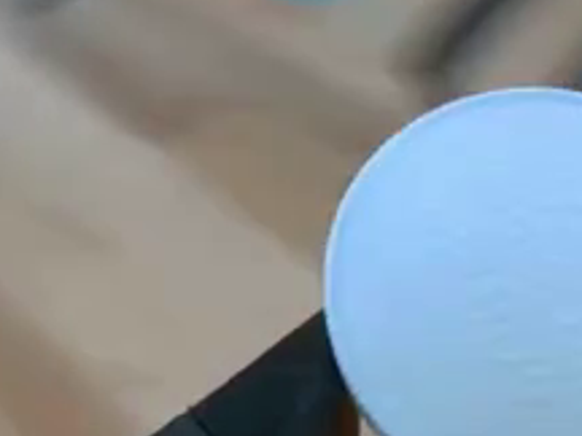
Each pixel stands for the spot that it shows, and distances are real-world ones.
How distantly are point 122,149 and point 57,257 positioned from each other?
6.0 centimetres

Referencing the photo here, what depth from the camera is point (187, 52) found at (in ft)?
1.523

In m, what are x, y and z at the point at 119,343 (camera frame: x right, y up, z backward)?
(-0.070, -0.053, -0.388)

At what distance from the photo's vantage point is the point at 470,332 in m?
0.087

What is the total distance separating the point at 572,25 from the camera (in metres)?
0.176

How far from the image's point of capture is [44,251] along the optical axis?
17.18 inches

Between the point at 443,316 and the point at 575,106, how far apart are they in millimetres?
29

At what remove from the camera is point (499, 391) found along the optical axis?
85mm

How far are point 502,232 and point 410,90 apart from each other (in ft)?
0.335

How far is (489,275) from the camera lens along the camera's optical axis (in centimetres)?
8.9

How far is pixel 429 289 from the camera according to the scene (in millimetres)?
90

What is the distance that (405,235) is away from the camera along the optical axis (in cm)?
9.2

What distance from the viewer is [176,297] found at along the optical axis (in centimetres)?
38.7

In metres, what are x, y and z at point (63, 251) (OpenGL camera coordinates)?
(-0.103, -0.015, -0.430)

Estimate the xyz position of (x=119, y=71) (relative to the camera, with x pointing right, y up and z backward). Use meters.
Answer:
(-0.087, 0.078, -0.480)
